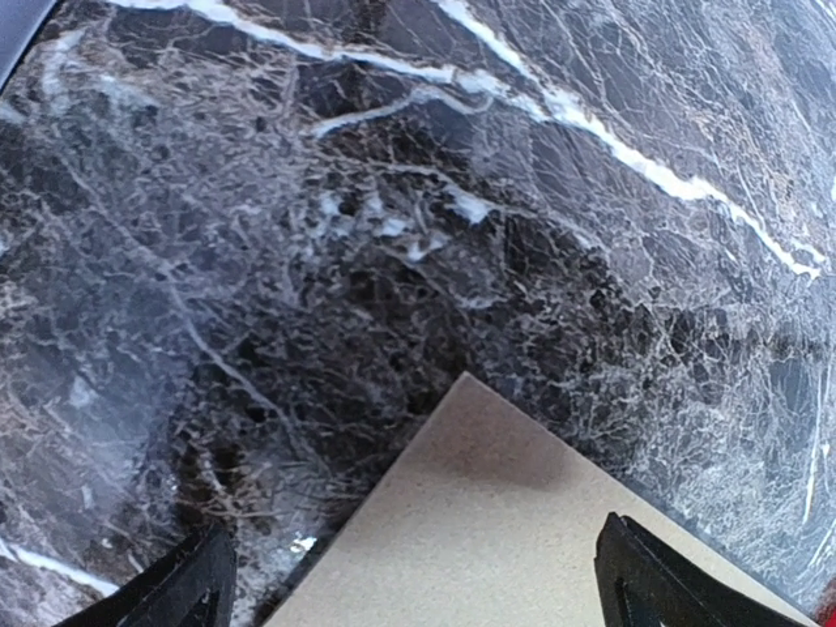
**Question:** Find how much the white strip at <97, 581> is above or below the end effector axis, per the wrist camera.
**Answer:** down: 0.8 inches

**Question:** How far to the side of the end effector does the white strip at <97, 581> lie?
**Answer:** left: 3.6 inches

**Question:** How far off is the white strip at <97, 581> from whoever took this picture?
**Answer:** roughly 3.6 inches

